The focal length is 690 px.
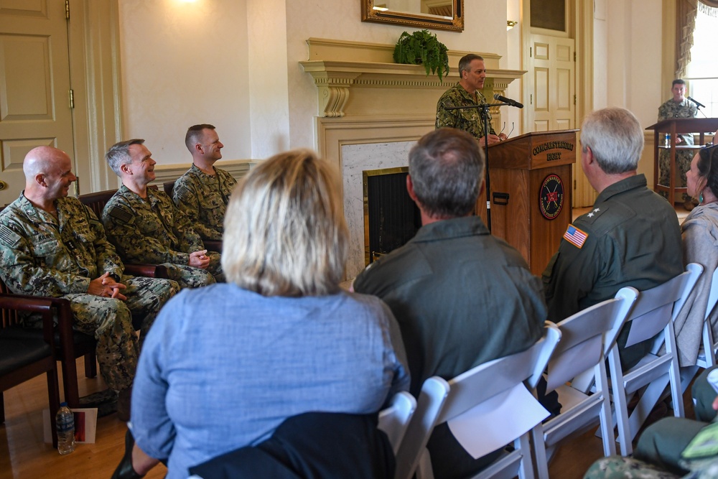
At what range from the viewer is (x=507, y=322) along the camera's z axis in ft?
5.08

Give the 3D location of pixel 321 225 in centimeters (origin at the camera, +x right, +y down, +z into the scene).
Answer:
(-7, -3, 125)

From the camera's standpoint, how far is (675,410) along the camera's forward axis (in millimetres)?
2385

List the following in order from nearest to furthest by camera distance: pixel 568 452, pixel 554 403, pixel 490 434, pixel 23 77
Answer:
pixel 490 434 → pixel 554 403 → pixel 568 452 → pixel 23 77

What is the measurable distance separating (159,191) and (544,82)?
18.7ft

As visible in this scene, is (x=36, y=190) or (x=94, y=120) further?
(x=94, y=120)

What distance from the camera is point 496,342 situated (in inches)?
60.8

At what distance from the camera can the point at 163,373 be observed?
4.11ft

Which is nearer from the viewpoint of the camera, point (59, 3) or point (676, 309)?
point (676, 309)

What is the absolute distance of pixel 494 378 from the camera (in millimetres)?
1489

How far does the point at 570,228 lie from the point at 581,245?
71mm

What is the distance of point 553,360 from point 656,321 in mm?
627

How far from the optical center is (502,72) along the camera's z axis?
622cm

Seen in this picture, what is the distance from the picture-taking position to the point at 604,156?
2.35m

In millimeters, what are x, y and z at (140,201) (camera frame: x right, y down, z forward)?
(-1097, -191, 3480)

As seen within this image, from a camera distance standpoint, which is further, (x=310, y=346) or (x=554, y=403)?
(x=554, y=403)

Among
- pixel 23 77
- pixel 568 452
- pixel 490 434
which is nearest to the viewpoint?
pixel 490 434

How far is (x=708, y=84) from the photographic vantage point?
8.96 m

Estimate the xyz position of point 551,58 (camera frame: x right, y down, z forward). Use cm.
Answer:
(227, -214, 820)

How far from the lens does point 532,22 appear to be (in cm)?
791

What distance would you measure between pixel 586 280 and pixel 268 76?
334 cm

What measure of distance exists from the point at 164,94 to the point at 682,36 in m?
7.23

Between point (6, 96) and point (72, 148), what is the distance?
458mm
